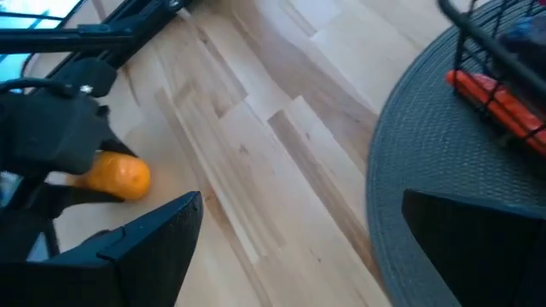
### the spot at (298, 288) vs the spot at (90, 51), which is further away
spot at (90, 51)

### Distance between the spot at (185, 13) and the spot at (384, 65) please
Use cm. Roughly is fine. Number only.
28

### Distance between the spot at (437, 50) and the spot at (36, 107) please
Use cm. Roughly is fine. Number only.
33

